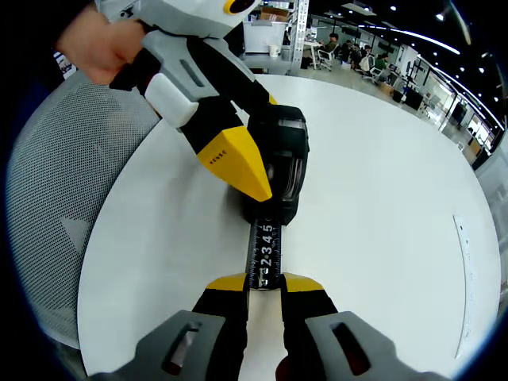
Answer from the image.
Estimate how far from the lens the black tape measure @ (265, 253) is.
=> About 11.8 centimeters from the camera.
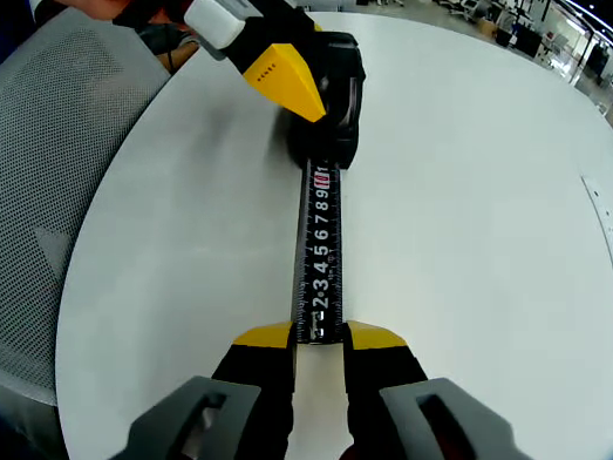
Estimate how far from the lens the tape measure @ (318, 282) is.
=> About 12.3 centimeters from the camera.
